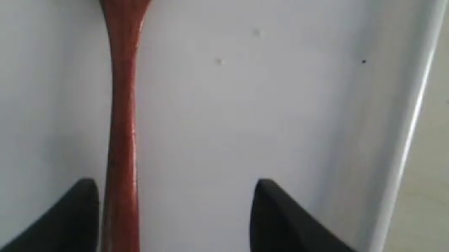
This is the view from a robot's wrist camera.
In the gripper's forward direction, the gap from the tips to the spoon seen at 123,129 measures 3.7 centimeters.
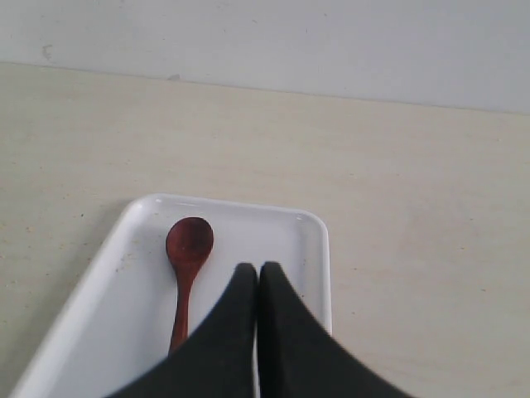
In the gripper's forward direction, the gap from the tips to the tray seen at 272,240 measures 24.0 centimeters.
